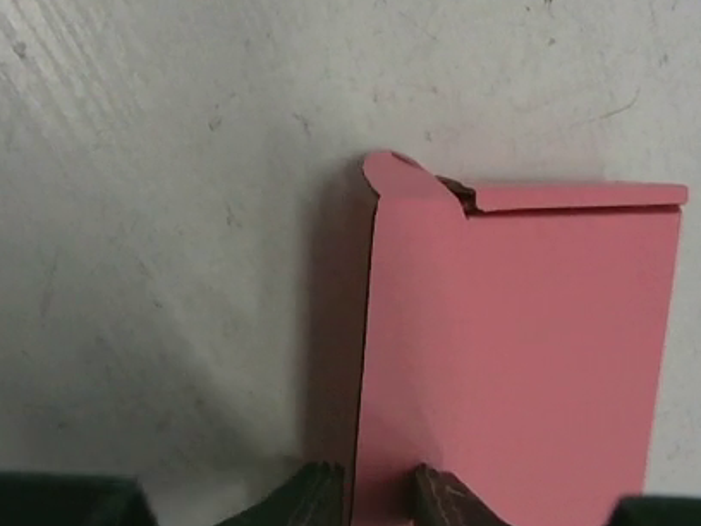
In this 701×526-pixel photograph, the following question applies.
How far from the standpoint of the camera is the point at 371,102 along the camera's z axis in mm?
153

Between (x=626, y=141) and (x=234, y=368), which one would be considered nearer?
(x=234, y=368)

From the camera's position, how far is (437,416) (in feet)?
0.494

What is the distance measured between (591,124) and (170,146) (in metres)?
0.130

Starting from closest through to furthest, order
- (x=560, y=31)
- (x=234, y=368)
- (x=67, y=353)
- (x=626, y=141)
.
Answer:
(x=67, y=353), (x=234, y=368), (x=560, y=31), (x=626, y=141)

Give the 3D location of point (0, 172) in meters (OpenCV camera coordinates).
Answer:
(-0.059, -0.015, 0.114)

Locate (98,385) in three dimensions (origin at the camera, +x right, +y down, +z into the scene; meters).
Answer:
(-0.048, 0.023, 0.133)

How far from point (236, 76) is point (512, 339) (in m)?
0.087

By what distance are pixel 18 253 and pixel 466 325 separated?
9.1 centimetres

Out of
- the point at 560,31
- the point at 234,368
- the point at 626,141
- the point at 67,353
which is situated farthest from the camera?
the point at 626,141

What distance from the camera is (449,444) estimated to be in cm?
15.4

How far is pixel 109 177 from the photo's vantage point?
12.4cm

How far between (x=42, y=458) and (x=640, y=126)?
0.191 m

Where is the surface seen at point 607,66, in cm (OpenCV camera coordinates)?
(7.8, -6.0, 19.8)

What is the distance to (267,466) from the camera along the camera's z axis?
6.26 inches

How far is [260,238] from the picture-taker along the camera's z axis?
14.5 cm

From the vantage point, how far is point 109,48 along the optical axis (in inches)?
4.68

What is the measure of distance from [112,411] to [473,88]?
4.42 inches

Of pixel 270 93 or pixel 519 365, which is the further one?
pixel 519 365

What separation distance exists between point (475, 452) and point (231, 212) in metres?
0.079

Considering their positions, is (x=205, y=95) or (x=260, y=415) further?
(x=260, y=415)

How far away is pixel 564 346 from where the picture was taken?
0.172 metres

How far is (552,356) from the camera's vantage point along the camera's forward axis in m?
0.171
